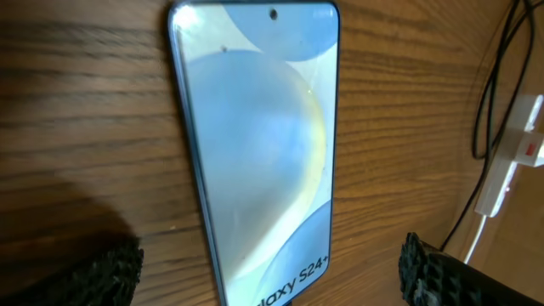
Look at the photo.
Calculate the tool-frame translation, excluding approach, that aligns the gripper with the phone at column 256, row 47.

left: 0.5 centimetres; up: 6.3 centimetres

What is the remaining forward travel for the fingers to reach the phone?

approx. 3.5 centimetres

